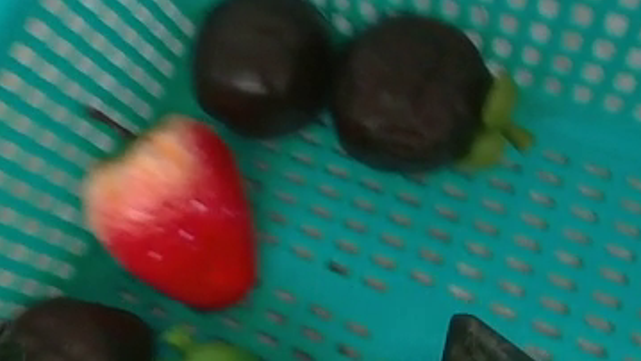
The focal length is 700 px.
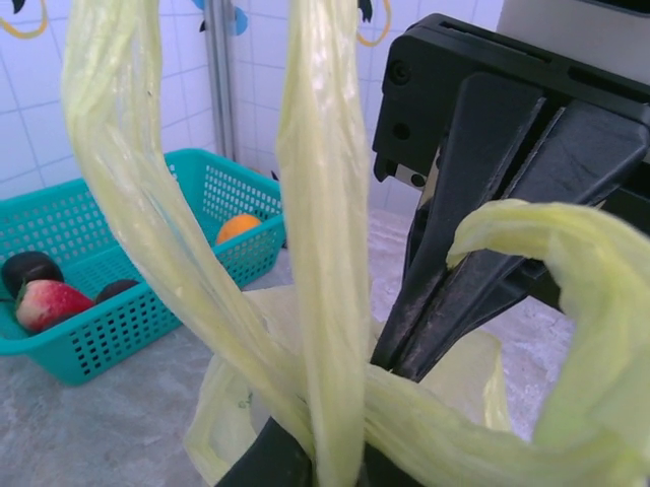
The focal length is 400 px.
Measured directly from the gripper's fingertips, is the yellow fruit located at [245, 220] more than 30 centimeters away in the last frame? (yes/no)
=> yes
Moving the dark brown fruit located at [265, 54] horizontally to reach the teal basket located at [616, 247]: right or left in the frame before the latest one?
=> right
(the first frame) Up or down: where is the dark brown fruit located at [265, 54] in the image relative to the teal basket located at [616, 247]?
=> up
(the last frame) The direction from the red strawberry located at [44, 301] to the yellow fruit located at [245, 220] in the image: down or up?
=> up
